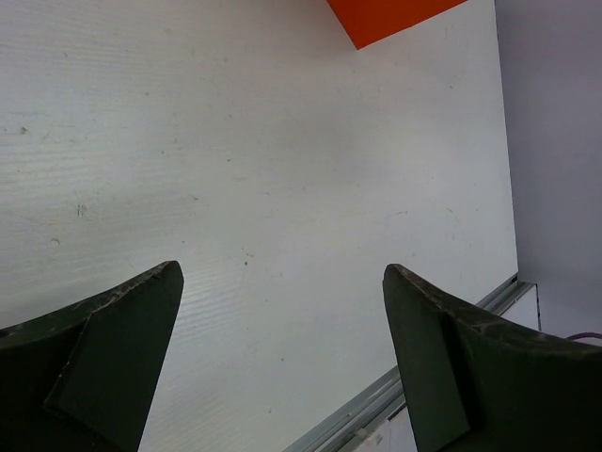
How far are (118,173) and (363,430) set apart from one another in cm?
31.4

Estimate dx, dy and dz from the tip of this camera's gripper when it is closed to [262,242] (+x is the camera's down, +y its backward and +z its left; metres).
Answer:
(-0.007, -0.123, 0.017)

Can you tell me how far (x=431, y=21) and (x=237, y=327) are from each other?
42.8 centimetres

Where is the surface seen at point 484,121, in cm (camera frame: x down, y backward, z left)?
(-16.4, -55.4, -28.9)

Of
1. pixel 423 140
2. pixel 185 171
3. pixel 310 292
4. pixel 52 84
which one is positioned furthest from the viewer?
pixel 423 140

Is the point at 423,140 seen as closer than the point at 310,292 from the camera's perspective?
No

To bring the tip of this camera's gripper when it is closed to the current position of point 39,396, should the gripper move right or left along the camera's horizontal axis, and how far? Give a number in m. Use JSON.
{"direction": "left", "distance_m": 0.043}

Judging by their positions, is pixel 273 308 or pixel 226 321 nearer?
pixel 226 321

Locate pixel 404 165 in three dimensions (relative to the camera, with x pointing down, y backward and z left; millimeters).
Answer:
(-70, -403, -121)

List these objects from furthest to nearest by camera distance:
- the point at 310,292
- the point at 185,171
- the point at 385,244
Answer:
the point at 385,244, the point at 310,292, the point at 185,171

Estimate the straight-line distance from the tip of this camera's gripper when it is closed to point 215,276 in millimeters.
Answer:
108

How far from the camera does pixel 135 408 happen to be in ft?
0.359

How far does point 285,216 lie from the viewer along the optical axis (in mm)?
287

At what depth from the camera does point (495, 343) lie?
6.9 centimetres

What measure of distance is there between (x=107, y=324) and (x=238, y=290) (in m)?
0.166

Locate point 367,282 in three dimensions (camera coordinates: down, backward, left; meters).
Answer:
(0.051, -0.354, -0.070)

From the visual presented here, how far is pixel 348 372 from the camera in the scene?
1.100 ft

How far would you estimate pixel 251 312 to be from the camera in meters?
0.265

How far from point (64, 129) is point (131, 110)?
0.122 feet

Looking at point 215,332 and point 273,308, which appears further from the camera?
point 273,308

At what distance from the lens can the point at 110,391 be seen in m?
0.095

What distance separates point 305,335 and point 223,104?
0.187m

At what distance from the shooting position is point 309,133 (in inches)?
12.06

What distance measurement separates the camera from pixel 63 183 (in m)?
0.188

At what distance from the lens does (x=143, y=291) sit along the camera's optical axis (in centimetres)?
11.5

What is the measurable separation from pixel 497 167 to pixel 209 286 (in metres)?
0.528

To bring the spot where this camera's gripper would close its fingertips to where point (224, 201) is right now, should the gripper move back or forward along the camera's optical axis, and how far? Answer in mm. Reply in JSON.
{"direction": "forward", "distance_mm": 102}
